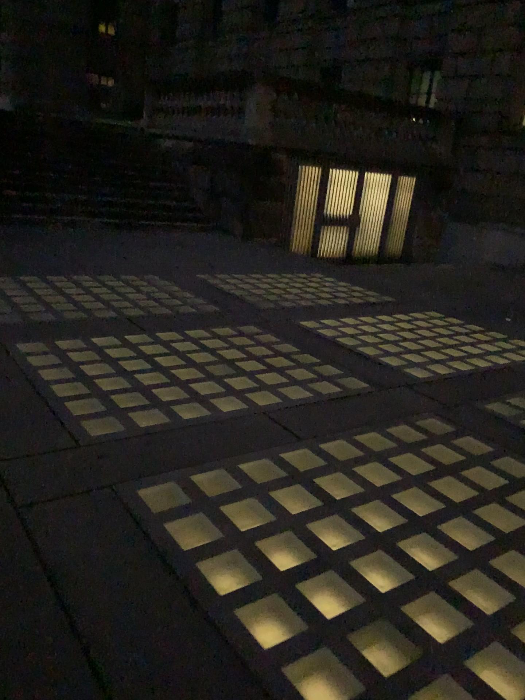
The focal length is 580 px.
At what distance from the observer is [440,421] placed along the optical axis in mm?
3707

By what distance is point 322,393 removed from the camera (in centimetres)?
389

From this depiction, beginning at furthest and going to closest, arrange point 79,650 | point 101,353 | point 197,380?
point 101,353, point 197,380, point 79,650

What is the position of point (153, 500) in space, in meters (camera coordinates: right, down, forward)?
(-0.47, 0.68, 2.49)

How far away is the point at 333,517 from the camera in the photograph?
2545mm

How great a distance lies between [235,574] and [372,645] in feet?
1.75

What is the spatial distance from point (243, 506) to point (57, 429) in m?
1.10

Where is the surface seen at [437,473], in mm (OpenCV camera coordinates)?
(928, 690, 3051)

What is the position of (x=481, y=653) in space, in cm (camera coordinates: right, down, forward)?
(73, 104, 193)

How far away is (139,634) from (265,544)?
65cm

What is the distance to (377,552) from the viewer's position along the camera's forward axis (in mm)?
2340

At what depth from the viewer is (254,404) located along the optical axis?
3578 mm

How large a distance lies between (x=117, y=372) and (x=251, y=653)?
235 centimetres

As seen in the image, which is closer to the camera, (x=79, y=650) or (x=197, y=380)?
(x=79, y=650)

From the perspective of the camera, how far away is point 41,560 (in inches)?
80.8

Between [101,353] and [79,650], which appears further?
[101,353]

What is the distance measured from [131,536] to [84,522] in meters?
0.20

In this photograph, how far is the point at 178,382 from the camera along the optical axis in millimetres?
3760

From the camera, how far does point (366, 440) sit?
332 centimetres

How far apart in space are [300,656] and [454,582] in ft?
2.48

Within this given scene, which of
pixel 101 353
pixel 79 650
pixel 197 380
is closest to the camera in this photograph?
pixel 79 650

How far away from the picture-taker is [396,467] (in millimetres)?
3053
